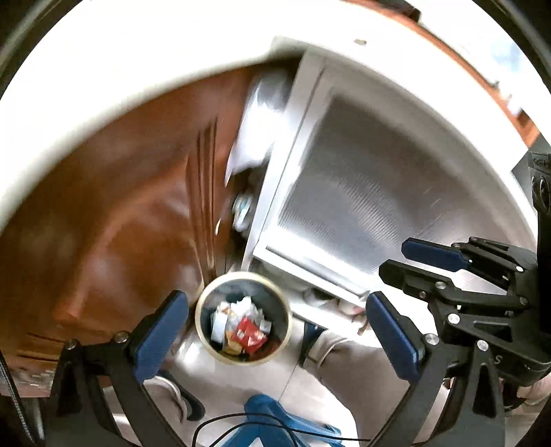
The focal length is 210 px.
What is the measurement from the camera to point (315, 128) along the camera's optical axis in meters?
0.202

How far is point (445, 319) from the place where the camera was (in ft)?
0.217

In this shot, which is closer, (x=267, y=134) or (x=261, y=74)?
(x=261, y=74)

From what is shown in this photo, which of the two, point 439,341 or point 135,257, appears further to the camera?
point 135,257

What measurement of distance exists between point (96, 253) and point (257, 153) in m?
0.186

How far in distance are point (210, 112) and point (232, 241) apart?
0.373m

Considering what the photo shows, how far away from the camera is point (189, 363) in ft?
1.789

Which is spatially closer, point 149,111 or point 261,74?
point 149,111

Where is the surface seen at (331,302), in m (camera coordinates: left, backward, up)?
(-0.181, -0.650, -0.226)

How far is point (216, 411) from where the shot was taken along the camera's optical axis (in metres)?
0.480

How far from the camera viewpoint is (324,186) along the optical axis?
0.868 ft

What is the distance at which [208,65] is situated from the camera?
8.9 cm

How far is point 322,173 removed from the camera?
249mm

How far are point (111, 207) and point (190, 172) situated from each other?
92 millimetres

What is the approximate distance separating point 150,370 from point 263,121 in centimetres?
22.0

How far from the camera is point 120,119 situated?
73mm

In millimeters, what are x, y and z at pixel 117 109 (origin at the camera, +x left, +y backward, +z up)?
(67, -60, 52)

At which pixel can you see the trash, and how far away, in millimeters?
(243, 328), 569 millimeters

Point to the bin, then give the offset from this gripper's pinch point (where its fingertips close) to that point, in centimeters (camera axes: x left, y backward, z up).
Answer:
(203, 303), offset (17.0, -33.5, -13.1)
